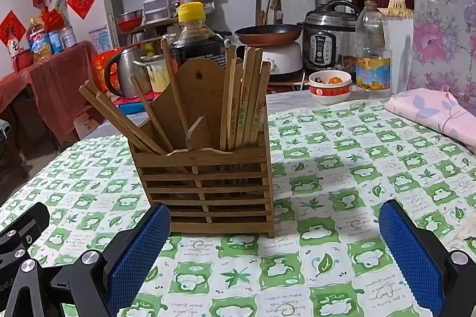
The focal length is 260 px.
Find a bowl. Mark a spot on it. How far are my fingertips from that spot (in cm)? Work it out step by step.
Where the fingertips would meet: pixel (276, 202), depth ≈ 12.9 cm
Bowl: pixel (328, 93), depth ≈ 63.9 cm
Forward = object depth - fingertip depth = 63.9 - 12.9 = 51.0 cm
Right of the fingertips ≈ 13.5 cm
Down from the fingertips ≈ -13.4 cm
Straight-line distance = √(forward² + right² + down²) = √(51.0² + 13.5² + (-13.4)²) = 54.4 cm
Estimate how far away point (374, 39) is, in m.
0.65
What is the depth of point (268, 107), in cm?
66.8
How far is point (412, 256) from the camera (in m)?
0.07
